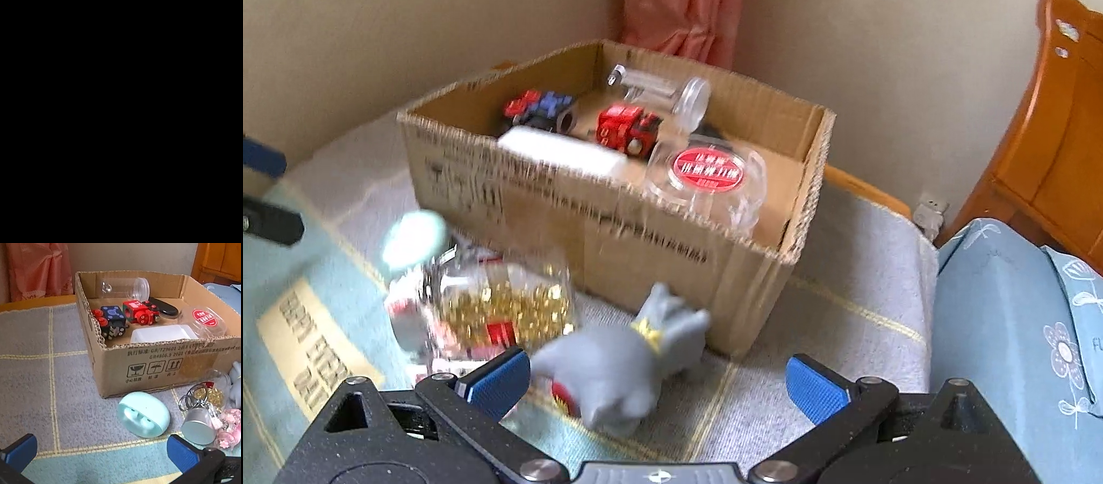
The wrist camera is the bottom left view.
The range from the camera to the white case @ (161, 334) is 26.7 centimetres.
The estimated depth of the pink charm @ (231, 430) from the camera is 20.6 centimetres.
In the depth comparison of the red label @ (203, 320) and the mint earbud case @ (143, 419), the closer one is the mint earbud case.
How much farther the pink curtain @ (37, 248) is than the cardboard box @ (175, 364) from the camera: 37.3 centimetres.
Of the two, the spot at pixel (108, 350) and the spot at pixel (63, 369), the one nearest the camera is the spot at pixel (108, 350).
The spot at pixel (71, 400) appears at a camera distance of 24.2 centimetres.
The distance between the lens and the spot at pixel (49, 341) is 31.6 centimetres.
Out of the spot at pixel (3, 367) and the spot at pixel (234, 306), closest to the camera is the spot at pixel (3, 367).
